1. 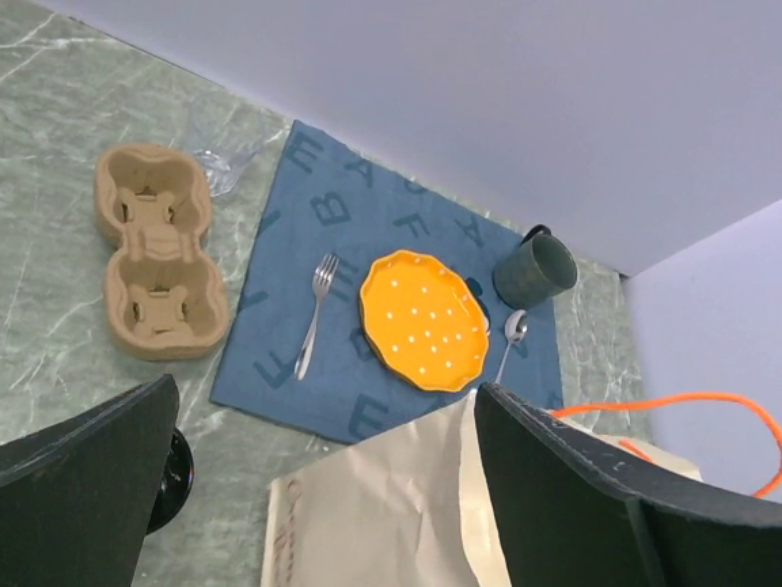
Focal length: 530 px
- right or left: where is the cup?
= right
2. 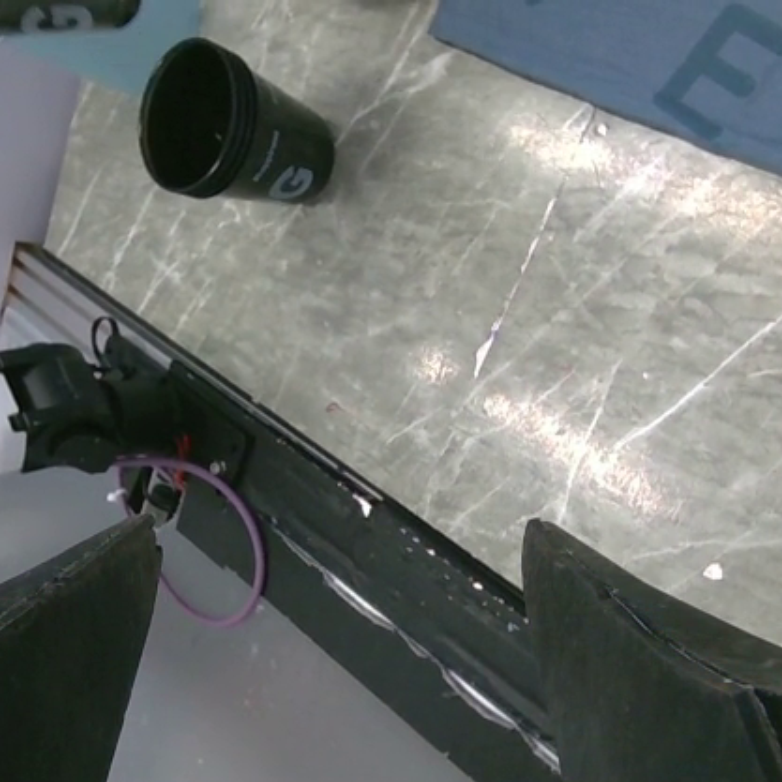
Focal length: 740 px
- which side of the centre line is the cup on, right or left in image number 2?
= left
